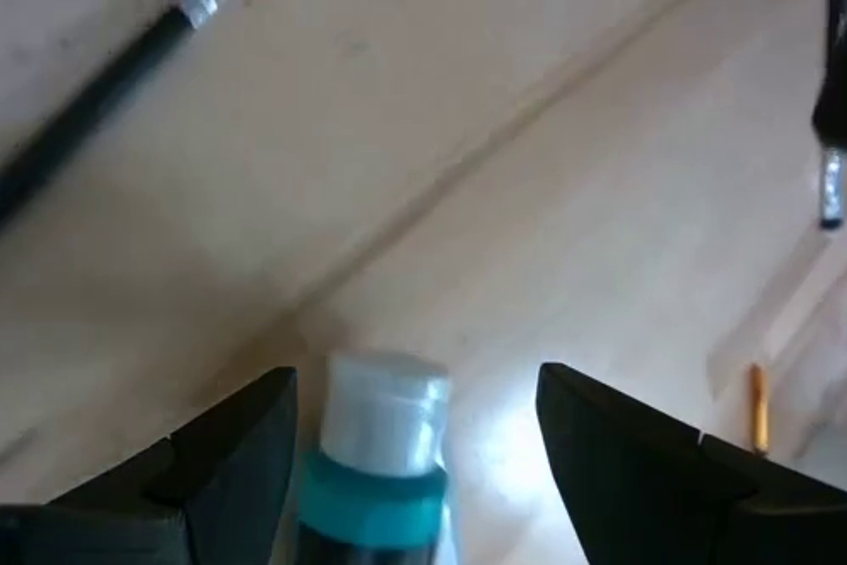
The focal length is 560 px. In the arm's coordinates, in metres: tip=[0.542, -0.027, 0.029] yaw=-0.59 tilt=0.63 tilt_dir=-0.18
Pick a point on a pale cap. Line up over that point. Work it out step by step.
Pale cap: pixel (384, 399)
Where the gripper would land: (428, 394)
Offset right in the image ≈ -0.009 m
Offset up in the image ≈ 0.000 m
Image right, in the arm's axes = (cos(yaw), sin(yaw)) = (cos(-0.59), sin(-0.59)) = (0.831, -0.556)
Image up, in the arm's axes = (-sin(yaw), cos(yaw)) = (0.556, 0.831)
Move = offset right · image right + offset up · image up = -0.009 · (0.831, -0.556) + 0.000 · (0.556, 0.831) = (-0.007, 0.005) m
Target = tip + move = (0.542, -0.027) + (-0.007, 0.005) = (0.535, -0.022) m
Distance to move = √((-0.007)² + 0.005²) = 0.009 m
Lined up to begin with (within 0.02 m)? 0.009 < 0.02, so yes
